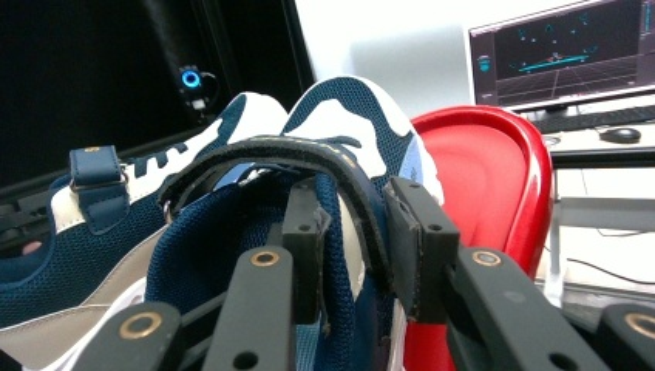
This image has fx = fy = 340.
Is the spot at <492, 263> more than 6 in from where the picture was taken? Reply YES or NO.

NO

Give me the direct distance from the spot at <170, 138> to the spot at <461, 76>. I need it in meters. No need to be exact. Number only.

1.16

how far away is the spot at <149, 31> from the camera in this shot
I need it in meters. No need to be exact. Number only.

1.14

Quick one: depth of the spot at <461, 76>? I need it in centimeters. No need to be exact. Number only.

139

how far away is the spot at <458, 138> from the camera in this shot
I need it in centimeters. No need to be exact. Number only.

24

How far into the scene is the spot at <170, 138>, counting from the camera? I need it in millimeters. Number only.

1178

